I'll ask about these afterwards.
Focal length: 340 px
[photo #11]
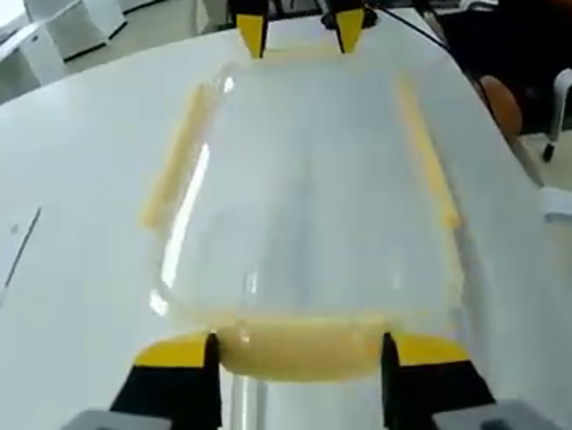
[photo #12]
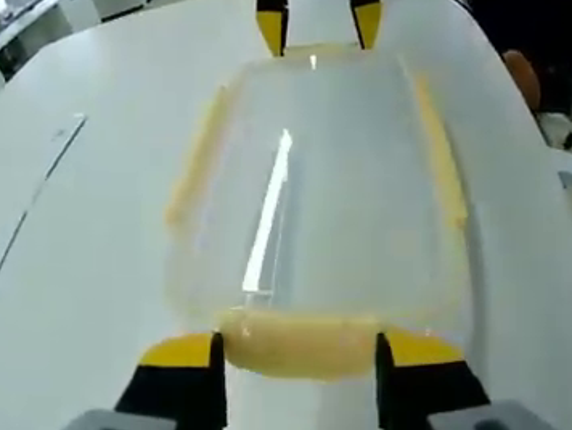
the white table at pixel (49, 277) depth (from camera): 26.9 centimetres.
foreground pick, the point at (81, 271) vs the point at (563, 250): The point at (563, 250).
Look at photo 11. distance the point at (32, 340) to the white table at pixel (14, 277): 10.4 centimetres.
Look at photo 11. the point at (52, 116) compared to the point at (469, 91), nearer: The point at (469, 91).
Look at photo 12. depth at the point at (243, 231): 26.0 centimetres.
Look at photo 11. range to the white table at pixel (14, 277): 31.2 centimetres.
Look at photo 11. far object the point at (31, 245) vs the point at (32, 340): The point at (31, 245).
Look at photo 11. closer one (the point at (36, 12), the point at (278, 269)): The point at (278, 269).
